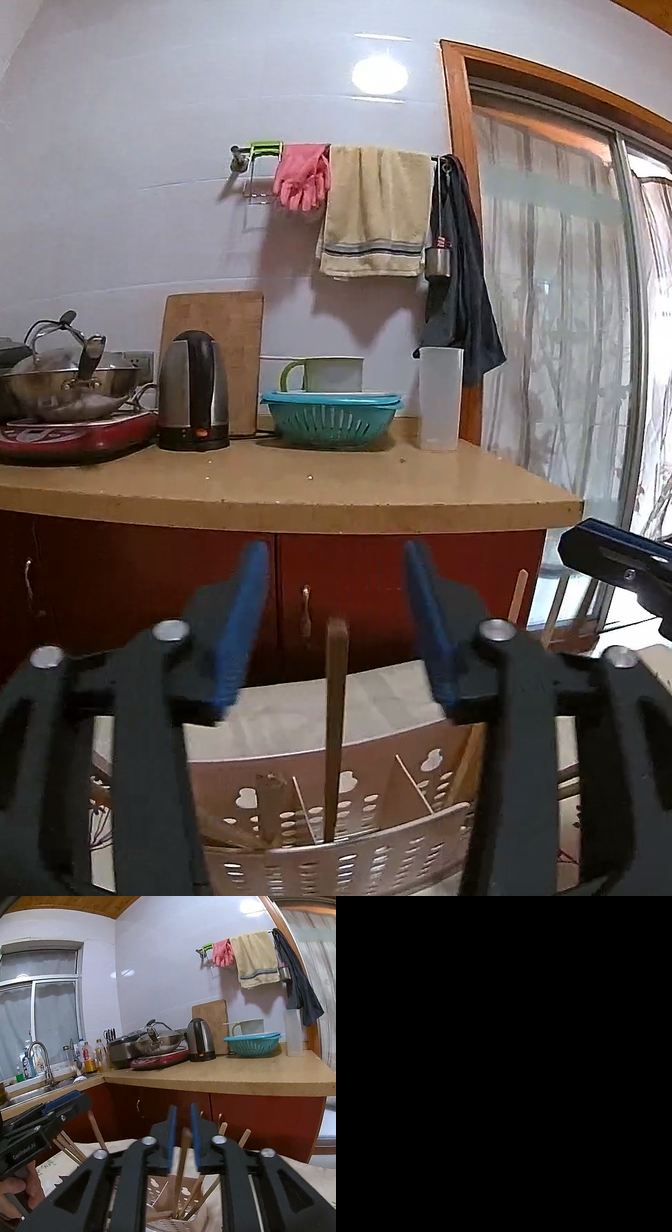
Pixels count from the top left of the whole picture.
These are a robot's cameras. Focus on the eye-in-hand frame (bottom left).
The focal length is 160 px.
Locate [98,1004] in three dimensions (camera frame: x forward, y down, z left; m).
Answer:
(1.480, -0.625, 0.742)

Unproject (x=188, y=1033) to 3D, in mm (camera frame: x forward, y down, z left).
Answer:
(839, -164, -105)

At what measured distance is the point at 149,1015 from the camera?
1362 mm

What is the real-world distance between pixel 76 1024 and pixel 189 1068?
1402mm

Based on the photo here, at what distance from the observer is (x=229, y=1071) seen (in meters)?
0.520

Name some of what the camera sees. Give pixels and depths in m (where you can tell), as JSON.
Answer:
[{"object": "blurred chopstick", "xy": [183, 1155]}, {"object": "sink", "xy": [39, 1087]}, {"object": "holder", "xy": [156, 1184], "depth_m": 0.209}]

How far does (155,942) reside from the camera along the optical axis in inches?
45.13

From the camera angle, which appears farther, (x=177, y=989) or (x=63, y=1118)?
(x=177, y=989)

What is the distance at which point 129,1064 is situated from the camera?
1.072 m

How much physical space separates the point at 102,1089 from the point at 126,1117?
23.2cm

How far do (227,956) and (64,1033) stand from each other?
1.596 meters

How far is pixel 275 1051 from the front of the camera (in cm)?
72.1

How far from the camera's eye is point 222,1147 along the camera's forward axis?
0.068 metres

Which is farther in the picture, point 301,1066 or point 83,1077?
point 83,1077

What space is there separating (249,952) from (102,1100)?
124.6cm

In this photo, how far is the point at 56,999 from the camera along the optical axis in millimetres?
1309

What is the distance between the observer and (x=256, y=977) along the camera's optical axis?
0.662 m

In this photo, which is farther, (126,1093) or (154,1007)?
(154,1007)
